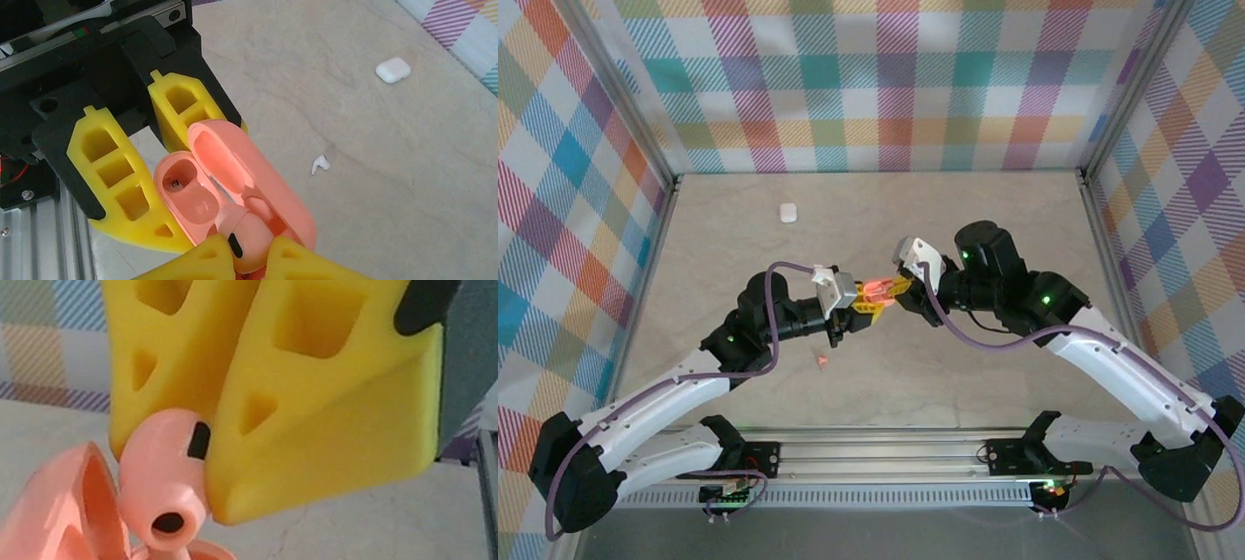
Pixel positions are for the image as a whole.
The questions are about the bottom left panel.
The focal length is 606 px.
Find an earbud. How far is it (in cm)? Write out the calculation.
Position in the image: (163, 467)
Endpoints: (119, 504), (206, 506)
Apparent size = sqrt((206 - 119)**2 + (506 - 504)**2) = 87 px
Real size ~ 1.2 cm
Depth = focal length * real size / apparent size = 606 * 1.2 / 87 = 8.4 cm
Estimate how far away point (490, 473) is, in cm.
61.9
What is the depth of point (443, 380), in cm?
7.7
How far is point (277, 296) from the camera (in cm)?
8.1
